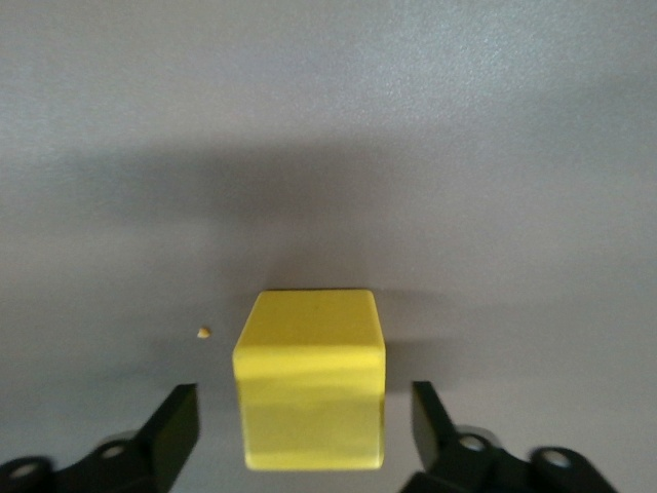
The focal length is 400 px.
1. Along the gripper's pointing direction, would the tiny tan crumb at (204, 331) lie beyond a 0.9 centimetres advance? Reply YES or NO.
YES
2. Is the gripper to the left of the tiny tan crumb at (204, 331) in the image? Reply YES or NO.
NO
